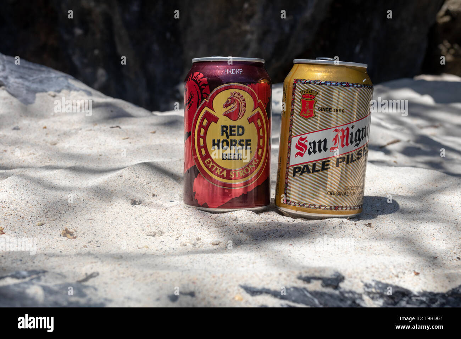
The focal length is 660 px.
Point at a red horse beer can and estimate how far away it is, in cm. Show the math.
Location: (227, 134)
Edge pixels: (227, 210), (229, 56)
Span in the image = √((229 - 227)² + (210 - 56)²) = 154 px
Real span ≈ 11.5 cm
Distance = focal length · real span / span in the image = 660 · 11.5 / 154 = 49.3 cm
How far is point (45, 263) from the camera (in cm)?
40.8
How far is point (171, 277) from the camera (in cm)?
39.3
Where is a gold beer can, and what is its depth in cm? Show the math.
Location: (323, 139)
Edge pixels: (316, 218), (330, 59)
Span in the image = √((330 - 316)² + (218 - 59)²) = 160 px
Real span ≈ 11.8 cm
Distance = focal length · real span / span in the image = 660 · 11.8 / 160 = 48.7 cm
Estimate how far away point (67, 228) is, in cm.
46.8
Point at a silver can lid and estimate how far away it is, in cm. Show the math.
Location: (227, 59)
Edge pixels: (192, 59), (263, 60)
Span in the image = √((263 - 192)² + (60 - 59)²) = 71 px
Real span ≈ 5.2 cm
Distance = focal length · real span / span in the image = 660 · 5.2 / 71 = 48.3 cm
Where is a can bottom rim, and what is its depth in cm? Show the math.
Location: (313, 215)
Edge pixels: (277, 208), (359, 214)
Span in the image = √((359 - 277)² + (214 - 208)²) = 82 px
Real span ≈ 6.1 cm
Distance = focal length · real span / span in the image = 660 · 6.1 / 82 = 49.1 cm
